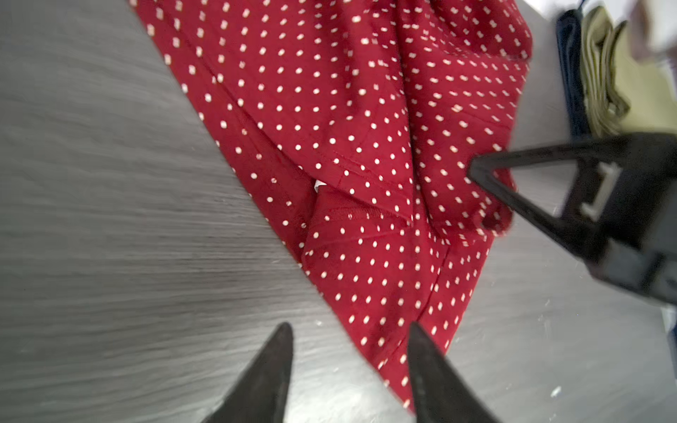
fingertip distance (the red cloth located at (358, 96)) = 14.1 centimeters
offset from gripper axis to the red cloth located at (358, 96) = right: 1.1 centimeters / up: 7.6 centimeters
